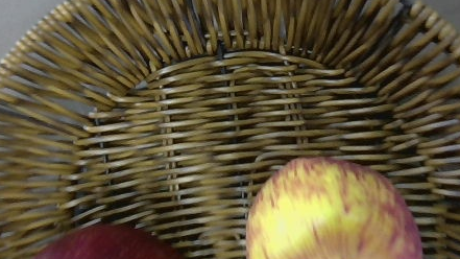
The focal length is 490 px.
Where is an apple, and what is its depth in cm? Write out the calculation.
Pixel: (335, 243)
Endpoints: (247, 256), (421, 256)
Size in the image = 421 - 247 = 174 px
Physical size ~ 7.2 cm
Depth = focal length * physical size / size in the image = 490 * 7.2 / 174 = 20.3 cm
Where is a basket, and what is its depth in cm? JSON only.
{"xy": [206, 66], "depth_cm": 23.2}
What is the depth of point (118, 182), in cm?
24.6
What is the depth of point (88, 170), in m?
0.24
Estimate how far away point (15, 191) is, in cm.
22.9
